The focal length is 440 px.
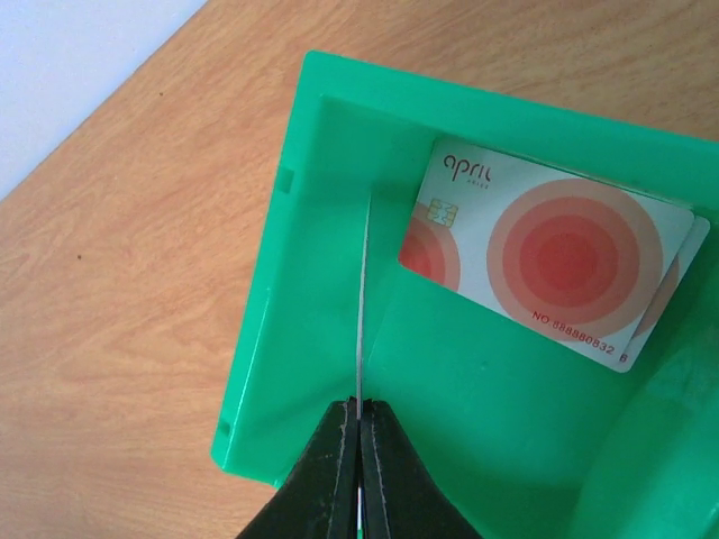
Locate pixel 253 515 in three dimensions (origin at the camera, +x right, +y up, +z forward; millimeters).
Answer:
(-64, -156, 273)

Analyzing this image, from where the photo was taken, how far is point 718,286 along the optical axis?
0.411ft

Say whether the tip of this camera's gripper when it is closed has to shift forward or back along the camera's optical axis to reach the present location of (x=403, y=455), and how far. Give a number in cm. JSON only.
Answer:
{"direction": "back", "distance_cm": 2.8}

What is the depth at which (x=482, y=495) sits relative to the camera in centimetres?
18.2

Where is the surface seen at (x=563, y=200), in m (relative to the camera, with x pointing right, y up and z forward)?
(0.068, 0.022, 0.144)

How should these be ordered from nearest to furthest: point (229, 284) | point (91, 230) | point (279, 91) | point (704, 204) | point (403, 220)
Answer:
1. point (704, 204)
2. point (403, 220)
3. point (279, 91)
4. point (229, 284)
5. point (91, 230)

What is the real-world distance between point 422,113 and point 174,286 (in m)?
0.244

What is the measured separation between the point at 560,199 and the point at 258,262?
100 millimetres

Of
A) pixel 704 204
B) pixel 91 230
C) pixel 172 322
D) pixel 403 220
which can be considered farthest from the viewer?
pixel 91 230

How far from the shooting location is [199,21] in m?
0.255

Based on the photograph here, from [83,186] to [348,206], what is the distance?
1.002 ft

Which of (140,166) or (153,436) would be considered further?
(153,436)

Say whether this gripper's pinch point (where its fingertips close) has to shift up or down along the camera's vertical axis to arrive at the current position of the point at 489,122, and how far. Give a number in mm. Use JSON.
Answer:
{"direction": "up", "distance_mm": 64}

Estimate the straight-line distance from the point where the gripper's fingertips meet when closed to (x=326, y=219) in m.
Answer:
0.065

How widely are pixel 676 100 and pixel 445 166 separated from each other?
0.074 m

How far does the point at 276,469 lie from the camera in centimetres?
18.4

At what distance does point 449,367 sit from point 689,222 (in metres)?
0.098

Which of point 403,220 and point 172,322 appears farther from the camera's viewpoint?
point 172,322

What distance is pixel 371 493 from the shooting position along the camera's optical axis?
0.207ft

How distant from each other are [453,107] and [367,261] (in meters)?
0.081

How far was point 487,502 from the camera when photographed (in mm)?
182

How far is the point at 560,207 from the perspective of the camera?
0.477 feet

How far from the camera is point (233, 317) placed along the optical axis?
0.867 feet

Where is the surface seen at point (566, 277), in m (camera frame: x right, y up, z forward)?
(0.070, -0.004, 0.147)

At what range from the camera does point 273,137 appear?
0.231 m

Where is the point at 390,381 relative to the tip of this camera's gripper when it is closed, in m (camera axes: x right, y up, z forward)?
(0.015, -0.019, 0.106)
